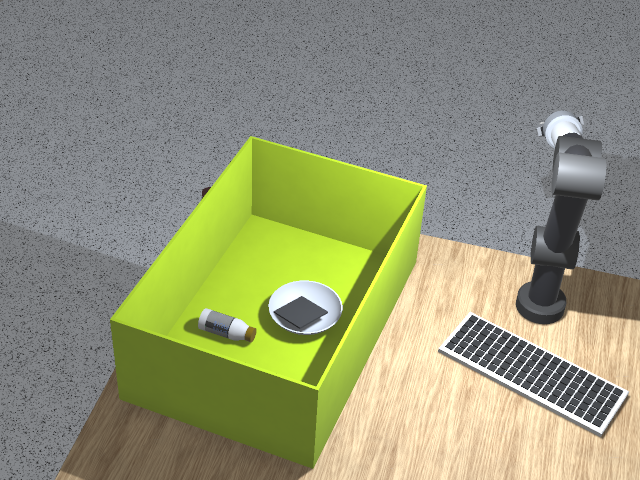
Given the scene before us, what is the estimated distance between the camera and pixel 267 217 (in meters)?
2.507

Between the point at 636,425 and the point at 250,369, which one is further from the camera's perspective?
the point at 636,425

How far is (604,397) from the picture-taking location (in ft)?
7.032

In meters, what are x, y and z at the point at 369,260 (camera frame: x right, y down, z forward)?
(0.109, 0.045, 2.424)

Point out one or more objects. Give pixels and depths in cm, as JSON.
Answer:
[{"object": "bowl", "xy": [315, 296], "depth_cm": 231.7}, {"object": "keyboard", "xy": [535, 373], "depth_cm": 218.2}]

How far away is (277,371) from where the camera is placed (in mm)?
2174

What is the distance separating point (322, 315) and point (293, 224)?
31.1cm

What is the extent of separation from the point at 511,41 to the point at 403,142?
2.944ft

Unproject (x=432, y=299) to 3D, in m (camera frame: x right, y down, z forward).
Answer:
(0.239, 0.126, 2.347)

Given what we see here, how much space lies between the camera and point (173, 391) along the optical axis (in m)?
2.025

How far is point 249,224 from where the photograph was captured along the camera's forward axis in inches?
98.22

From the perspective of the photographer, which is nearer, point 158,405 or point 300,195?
point 158,405

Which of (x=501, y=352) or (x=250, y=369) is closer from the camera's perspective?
(x=250, y=369)

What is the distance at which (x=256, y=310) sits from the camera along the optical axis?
2.296 metres

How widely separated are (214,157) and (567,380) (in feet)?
6.992

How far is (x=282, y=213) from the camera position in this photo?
248.1cm

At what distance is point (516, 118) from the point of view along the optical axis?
429.4 centimetres

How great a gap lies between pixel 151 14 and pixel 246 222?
249.5cm
